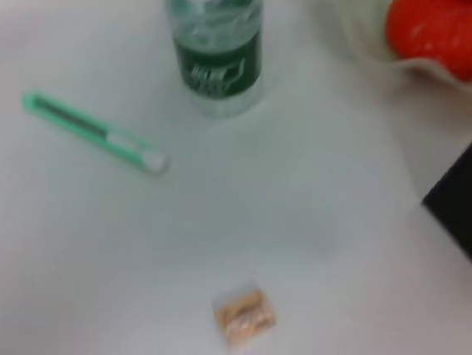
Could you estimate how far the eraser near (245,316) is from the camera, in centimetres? Roughly 30.3 cm from the viewpoint.
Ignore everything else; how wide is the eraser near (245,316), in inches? About 1.3 in.
